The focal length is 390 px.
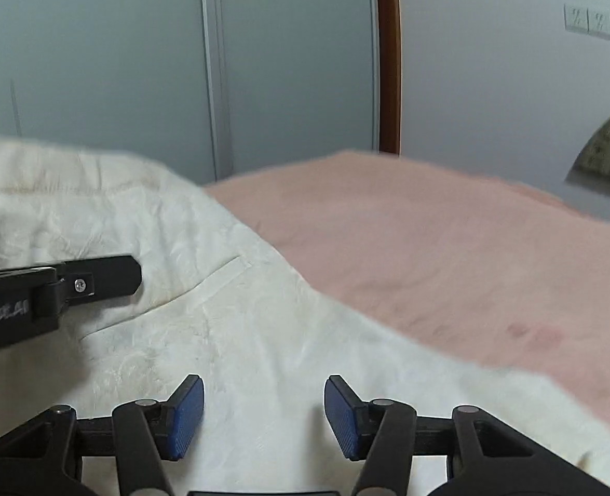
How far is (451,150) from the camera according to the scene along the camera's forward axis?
144.3 cm

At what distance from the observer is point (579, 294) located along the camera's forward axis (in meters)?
0.29

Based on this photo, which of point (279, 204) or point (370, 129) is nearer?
point (279, 204)

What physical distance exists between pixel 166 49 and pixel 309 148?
0.60m

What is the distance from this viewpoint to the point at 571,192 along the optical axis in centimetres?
115.7

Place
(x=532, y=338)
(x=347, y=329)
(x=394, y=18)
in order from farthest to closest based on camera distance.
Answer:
(x=394, y=18) → (x=532, y=338) → (x=347, y=329)

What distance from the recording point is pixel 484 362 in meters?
0.22

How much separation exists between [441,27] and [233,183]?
1277mm

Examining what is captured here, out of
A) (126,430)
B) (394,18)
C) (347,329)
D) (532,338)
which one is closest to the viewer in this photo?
(126,430)

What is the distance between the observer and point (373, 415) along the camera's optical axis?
9.8cm

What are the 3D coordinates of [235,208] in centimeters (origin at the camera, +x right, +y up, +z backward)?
(-7.6, 4.4, -42.3)

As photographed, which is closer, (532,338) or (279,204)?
(532,338)

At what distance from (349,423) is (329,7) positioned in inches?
55.15

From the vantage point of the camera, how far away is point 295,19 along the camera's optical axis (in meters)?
1.08

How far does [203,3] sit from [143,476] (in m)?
1.05

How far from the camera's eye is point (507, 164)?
1.31m

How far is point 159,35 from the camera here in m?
0.78

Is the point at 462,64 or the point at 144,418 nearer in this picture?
the point at 144,418

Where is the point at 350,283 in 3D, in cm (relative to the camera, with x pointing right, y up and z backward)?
(3.6, -2.8, -30.3)

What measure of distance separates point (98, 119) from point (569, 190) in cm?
146.4

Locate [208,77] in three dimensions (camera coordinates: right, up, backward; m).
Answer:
(-0.236, 0.448, -0.915)

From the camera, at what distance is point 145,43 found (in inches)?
29.90

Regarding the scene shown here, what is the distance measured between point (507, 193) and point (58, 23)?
2.964ft
